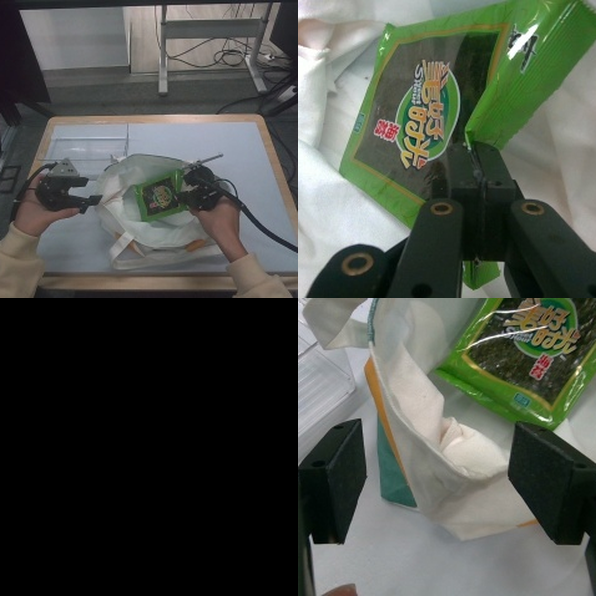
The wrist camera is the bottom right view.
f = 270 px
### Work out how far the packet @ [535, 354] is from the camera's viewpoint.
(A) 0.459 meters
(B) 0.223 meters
B

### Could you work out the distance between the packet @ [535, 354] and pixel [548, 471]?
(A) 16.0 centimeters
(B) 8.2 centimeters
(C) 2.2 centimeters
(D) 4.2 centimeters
A

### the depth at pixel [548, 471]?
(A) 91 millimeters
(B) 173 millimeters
A

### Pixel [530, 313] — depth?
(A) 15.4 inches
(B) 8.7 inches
B

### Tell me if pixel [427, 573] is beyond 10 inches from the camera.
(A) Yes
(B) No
B

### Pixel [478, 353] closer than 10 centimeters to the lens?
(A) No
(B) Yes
A

